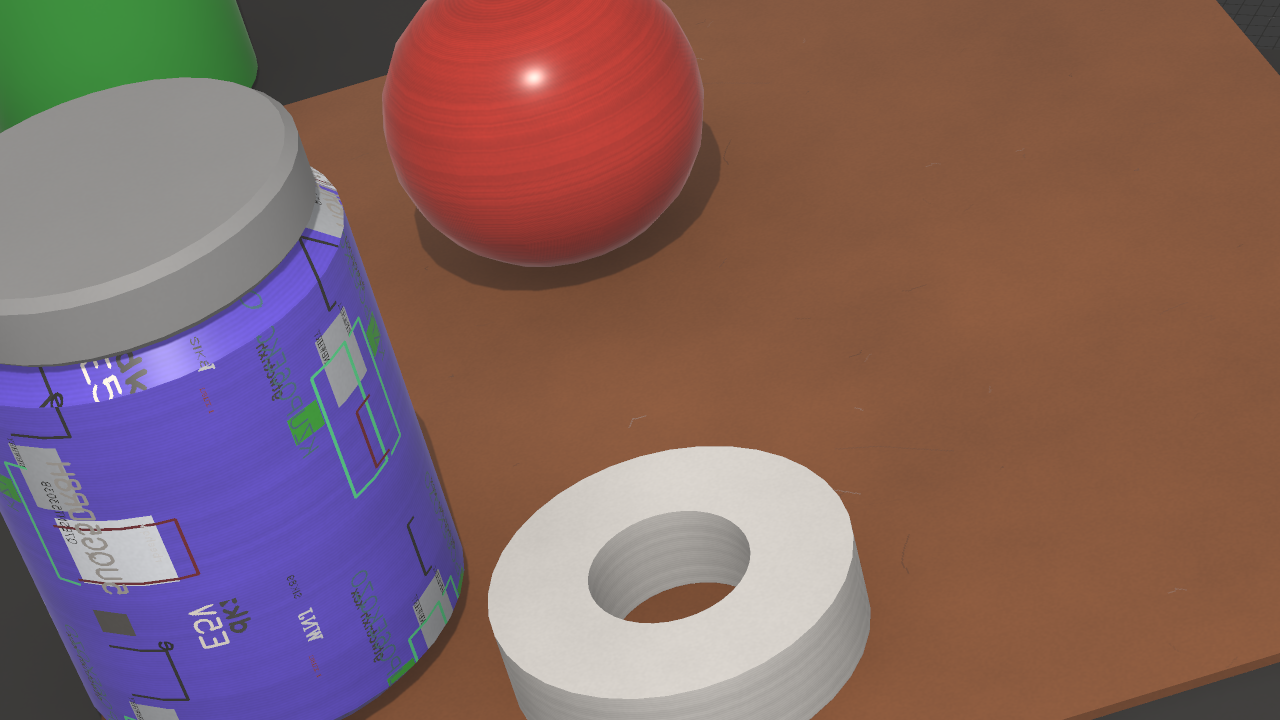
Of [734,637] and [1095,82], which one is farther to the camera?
[1095,82]

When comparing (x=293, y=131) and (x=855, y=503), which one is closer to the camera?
(x=293, y=131)

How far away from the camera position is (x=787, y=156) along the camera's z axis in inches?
25.51

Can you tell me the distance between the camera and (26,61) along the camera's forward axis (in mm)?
703

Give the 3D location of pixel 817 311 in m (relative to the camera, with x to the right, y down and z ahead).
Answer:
(0.040, -0.011, 0.593)

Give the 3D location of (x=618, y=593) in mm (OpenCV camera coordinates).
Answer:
(-4, 46, 520)

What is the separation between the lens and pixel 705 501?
0.52 metres

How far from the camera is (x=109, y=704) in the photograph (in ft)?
1.70

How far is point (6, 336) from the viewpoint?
45.8cm

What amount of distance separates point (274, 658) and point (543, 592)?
0.05 metres

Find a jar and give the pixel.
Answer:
(208, 415)

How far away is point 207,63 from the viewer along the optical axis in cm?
72.1

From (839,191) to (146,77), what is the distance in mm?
201

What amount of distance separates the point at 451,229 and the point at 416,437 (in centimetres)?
10.4

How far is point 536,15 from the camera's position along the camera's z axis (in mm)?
591

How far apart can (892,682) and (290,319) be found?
0.430 feet

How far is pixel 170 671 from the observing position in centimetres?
49.9

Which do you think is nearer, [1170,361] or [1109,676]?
[1109,676]
